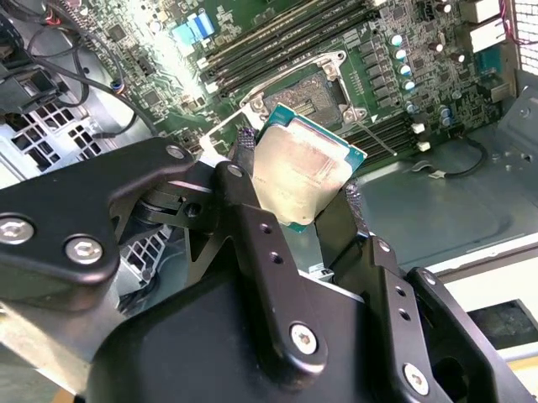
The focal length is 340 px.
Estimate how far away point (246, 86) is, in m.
0.299
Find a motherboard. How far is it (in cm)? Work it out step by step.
Position in the image: (382, 69)
Edges: (125, 83), (481, 83)
Apparent size = 481 - 125 = 356 px
Actual size: about 31.7 cm
Depth = focal length * actual size / apparent size = 340 * 31.7 / 356 = 30.3 cm
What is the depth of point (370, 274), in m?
0.102
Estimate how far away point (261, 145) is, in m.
0.142
